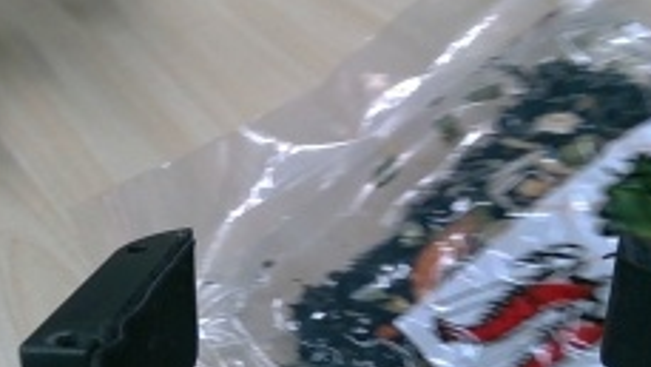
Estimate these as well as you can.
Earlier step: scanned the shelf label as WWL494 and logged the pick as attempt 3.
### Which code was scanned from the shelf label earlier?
The shelf label was scanned as WWL494.

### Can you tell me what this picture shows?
A clear plastic bag of dark, dried-looking flakes and a white packet with red and black markings lies on a pale wood-look surface, with black gripper fingers at the edges of the view.

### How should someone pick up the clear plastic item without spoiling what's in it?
Gently, without squeezing or tearing it.

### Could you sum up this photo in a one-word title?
Packaging

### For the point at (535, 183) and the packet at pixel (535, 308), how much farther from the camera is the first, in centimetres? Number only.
2

